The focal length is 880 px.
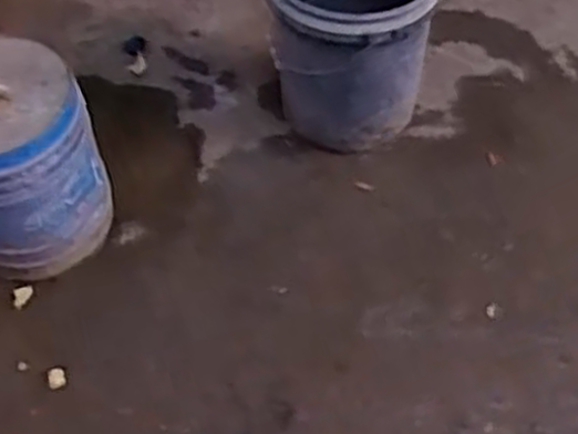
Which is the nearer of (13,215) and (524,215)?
(13,215)

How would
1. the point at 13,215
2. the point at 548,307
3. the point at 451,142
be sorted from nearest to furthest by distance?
the point at 13,215
the point at 548,307
the point at 451,142

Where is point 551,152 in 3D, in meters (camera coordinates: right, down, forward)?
(0.547, -0.134, 1.803)

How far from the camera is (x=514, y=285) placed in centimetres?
162.0

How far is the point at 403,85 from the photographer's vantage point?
5.464 feet

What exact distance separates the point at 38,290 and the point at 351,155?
2.180ft

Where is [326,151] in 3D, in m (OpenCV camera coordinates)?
(0.076, -0.134, 1.778)

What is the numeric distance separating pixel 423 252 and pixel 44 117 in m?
0.73

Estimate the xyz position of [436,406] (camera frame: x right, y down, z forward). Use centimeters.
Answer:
(23.1, 29.5, 138.1)

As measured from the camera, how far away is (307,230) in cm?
168.8

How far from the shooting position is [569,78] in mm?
1957

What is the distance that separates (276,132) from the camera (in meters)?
1.80

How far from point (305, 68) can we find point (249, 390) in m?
0.59

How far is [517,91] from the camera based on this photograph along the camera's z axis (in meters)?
1.94

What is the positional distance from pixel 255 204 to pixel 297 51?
0.31m

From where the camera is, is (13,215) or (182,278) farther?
(182,278)

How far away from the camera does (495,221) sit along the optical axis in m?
1.70

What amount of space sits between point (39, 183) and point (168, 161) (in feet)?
1.37

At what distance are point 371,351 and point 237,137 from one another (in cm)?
54.6

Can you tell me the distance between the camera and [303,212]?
1711 millimetres

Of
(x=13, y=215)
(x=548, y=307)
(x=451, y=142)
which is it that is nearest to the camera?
(x=13, y=215)

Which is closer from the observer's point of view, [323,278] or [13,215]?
[13,215]

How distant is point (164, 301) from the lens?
5.272ft
